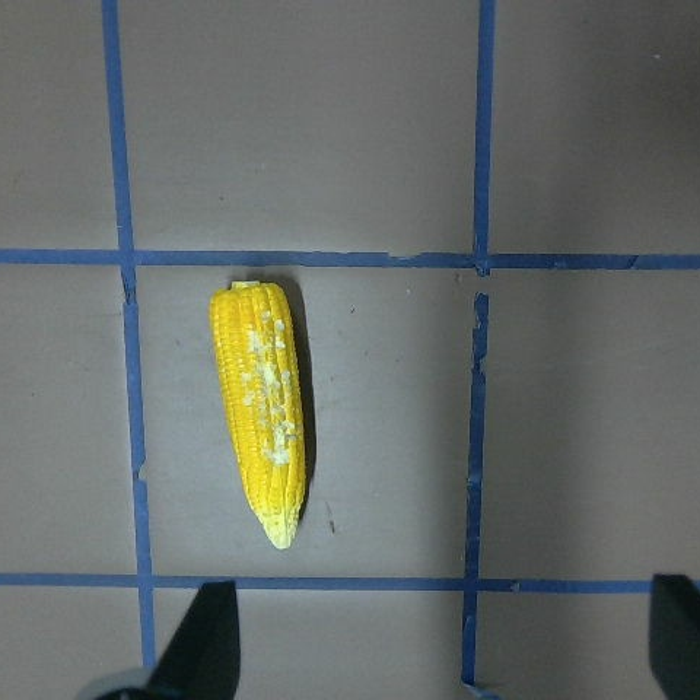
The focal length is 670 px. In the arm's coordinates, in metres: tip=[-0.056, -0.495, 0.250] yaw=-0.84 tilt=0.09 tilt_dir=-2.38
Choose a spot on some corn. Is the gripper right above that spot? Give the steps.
Corn: pixel (251, 317)
Going straight down, the gripper lands at: (405, 363)
Gap right in the image ≈ -0.085 m
Gap up in the image ≈ 0.034 m
Image right, in the arm's axes = (cos(yaw), sin(yaw)) = (cos(-0.84), sin(-0.84)) = (0.667, -0.745)
Image up, in the arm's axes = (-sin(yaw), cos(yaw)) = (0.745, 0.667)
Move = gap right × image right + gap up × image up = -0.085 × (0.667, -0.745) + 0.034 × (0.745, 0.667) = (-0.031, 0.086) m
Target = tip + move = (-0.056, -0.495) + (-0.031, 0.086) = (-0.087, -0.409) m
Length of the move = √((-0.031)² + 0.086²) = 0.091 m
Lined up (within 0.02 m)? 0.091 ≥ 0.02, so no
